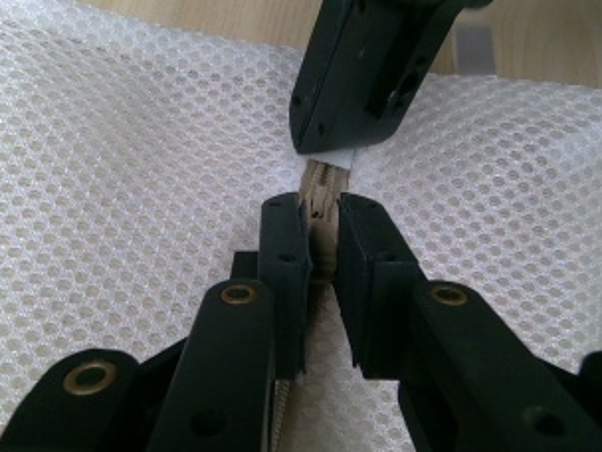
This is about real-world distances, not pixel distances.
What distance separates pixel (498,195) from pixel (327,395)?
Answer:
Close to 3 inches.
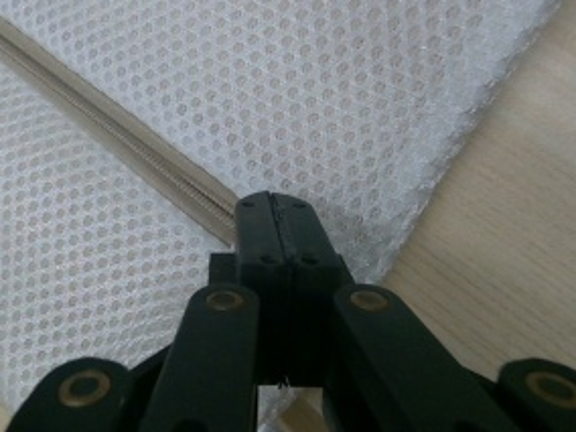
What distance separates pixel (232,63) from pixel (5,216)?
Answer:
Close to 3 inches.
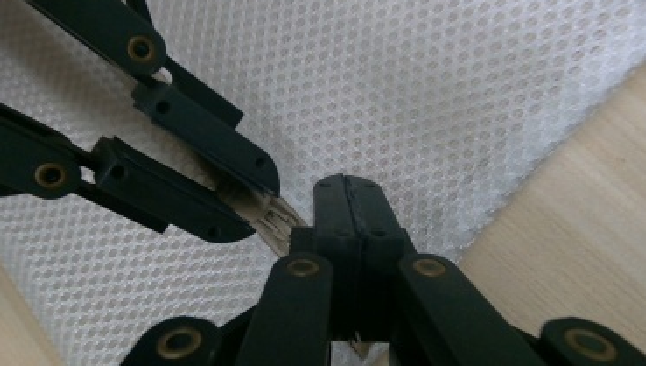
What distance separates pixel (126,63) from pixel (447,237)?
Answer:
Close to 4 inches.
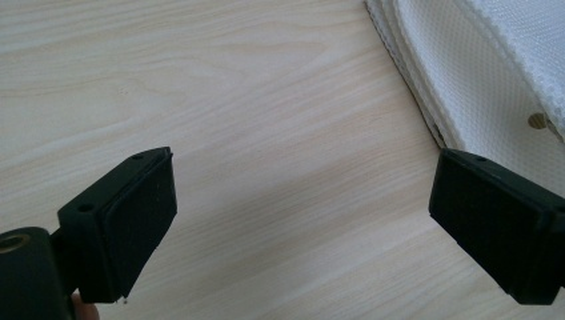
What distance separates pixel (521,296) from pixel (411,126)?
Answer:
Close to 5 inches.
